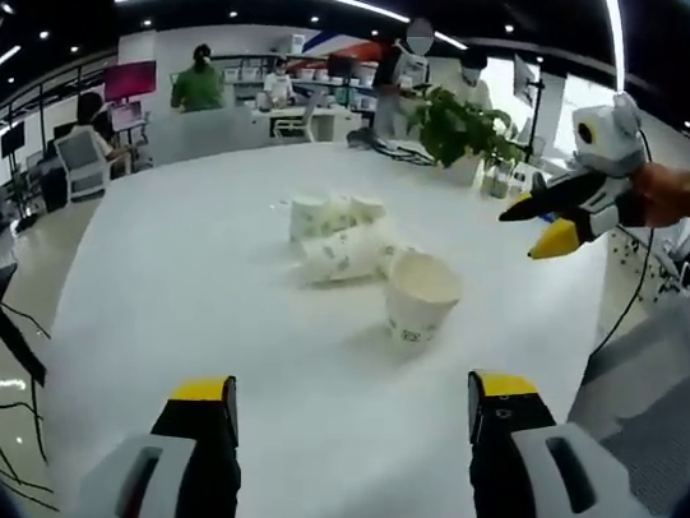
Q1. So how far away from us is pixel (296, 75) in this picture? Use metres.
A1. approximately 4.372 metres

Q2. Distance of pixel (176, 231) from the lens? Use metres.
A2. approximately 0.441 metres

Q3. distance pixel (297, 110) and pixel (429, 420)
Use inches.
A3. approximately 124.4 inches

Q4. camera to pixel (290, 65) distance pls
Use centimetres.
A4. approximately 419.3 centimetres

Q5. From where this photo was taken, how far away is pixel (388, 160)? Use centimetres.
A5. approximately 98.2 centimetres

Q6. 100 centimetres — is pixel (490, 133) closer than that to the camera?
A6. yep

